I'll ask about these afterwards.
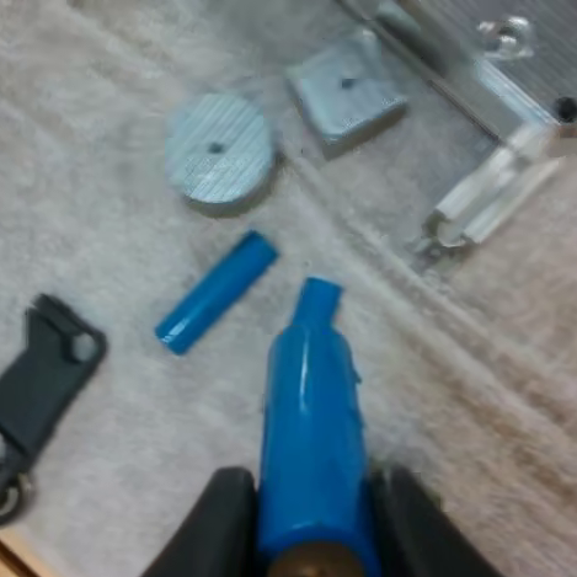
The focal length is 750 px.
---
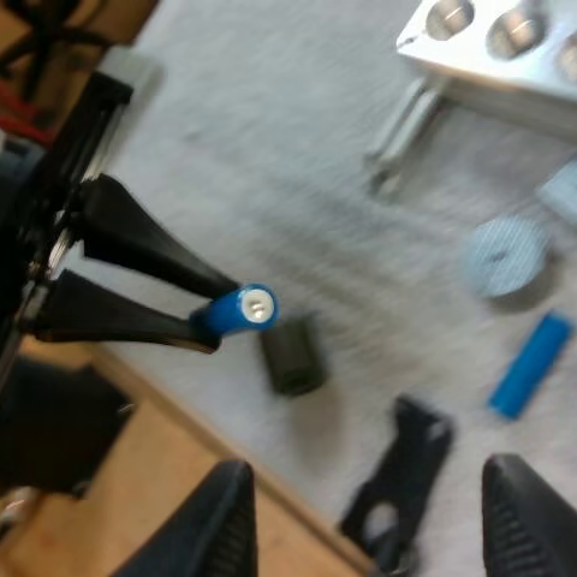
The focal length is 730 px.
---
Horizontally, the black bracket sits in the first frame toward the left.
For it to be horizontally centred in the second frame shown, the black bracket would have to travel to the left.
